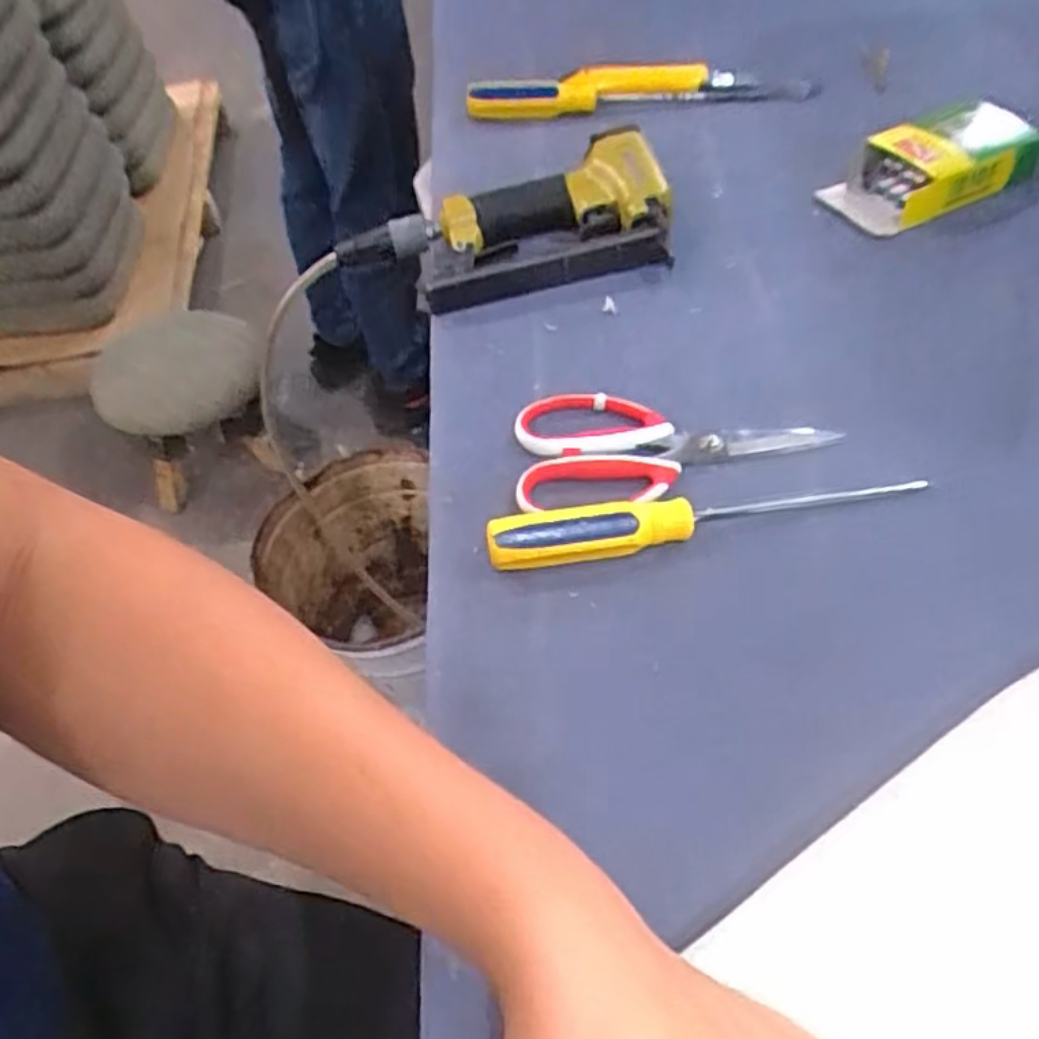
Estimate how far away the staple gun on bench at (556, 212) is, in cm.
65.0
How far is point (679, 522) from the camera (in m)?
0.46
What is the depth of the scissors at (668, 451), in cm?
52.2
